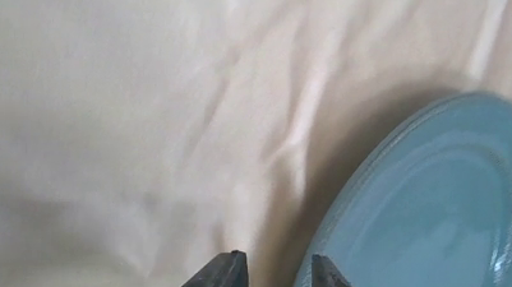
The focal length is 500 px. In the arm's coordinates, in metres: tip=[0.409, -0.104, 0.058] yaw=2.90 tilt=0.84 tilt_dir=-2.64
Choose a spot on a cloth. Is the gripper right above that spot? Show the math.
Cloth: pixel (134, 87)
Spot straight below the gripper: (198, 214)
Offset right in the picture ~ -0.019 m
Offset up in the picture ~ 0.048 m
Picture right, in the arm's axes = (cos(yaw), sin(yaw)) = (cos(2.90), sin(2.90)) = (-0.971, 0.239)
Picture up, in the arm's axes = (-sin(yaw), cos(yaw)) = (-0.239, -0.971)
Move = offset right * picture right + offset up * picture up = -0.019 * (-0.971, 0.239) + 0.048 * (-0.239, -0.971) = (0.007, -0.051) m
Target = tip + move = (0.409, -0.104) + (0.007, -0.051) = (0.416, -0.155) m
Length of the move = sqrt(0.007**2 + (-0.051)**2) = 0.051 m
Lined up (within 0.02 m)? 0.051 >= 0.02, so no
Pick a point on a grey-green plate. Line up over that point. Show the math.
Grey-green plate: pixel (432, 227)
Spot straight below the gripper: (198, 214)
Offset right in the picture ~ 0.138 m
Offset up in the picture ~ -0.040 m
Picture right, in the arm's axes = (cos(yaw), sin(yaw)) = (cos(2.90), sin(2.90)) = (-0.971, 0.239)
Picture up, in the arm's axes = (-sin(yaw), cos(yaw)) = (-0.239, -0.971)
Move = offset right * picture right + offset up * picture up = 0.138 * (-0.971, 0.239) + (-0.040) * (-0.239, -0.971) = (-0.124, 0.072) m
Target = tip + move = (0.409, -0.104) + (-0.124, 0.072) = (0.285, -0.032) m
Length of the move = sqrt((-0.124)**2 + 0.072**2) = 0.143 m
Lined up before moving (within 0.02 m)? 0.143 >= 0.02, so no
